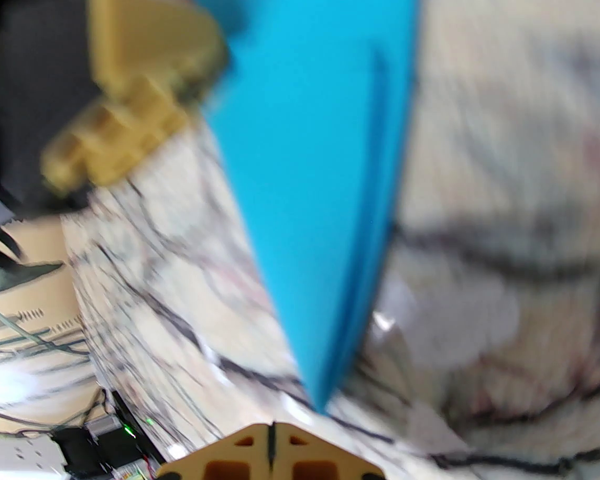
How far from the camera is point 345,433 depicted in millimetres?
104

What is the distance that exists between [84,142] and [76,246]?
1.335ft

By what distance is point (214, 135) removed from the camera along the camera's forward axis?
11.8 cm

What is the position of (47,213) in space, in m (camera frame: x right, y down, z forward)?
(-0.089, -0.009, 0.100)

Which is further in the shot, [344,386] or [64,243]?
[64,243]

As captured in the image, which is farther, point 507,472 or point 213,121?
point 213,121

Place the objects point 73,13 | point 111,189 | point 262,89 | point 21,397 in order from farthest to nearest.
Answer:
point 21,397 → point 111,189 → point 262,89 → point 73,13

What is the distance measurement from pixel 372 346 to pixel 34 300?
26.84 inches

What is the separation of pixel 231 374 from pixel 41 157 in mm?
122

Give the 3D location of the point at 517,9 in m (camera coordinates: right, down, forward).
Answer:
(0.042, -0.043, 0.044)

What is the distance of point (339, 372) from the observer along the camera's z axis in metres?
0.098

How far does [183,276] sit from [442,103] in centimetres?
13.7

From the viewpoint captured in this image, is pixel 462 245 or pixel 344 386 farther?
pixel 344 386

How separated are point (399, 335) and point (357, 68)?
0.064 meters

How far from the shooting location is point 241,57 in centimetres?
9.8

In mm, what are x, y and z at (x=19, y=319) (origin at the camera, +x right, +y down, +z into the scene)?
(-536, 158, 496)

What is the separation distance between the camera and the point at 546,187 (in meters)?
0.051

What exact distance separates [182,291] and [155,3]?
0.430 ft

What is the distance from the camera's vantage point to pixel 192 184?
13.6cm

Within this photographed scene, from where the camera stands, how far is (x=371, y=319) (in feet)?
0.289

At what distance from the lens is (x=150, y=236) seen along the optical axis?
7.13 inches

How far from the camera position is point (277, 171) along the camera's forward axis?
0.098 m

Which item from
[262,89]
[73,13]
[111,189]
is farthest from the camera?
[111,189]
